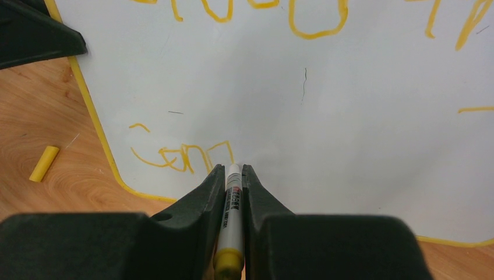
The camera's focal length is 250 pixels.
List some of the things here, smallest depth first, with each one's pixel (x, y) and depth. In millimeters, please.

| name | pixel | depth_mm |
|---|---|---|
| white board | [362, 107] | 156 |
| yellow marker cap | [50, 152] | 282 |

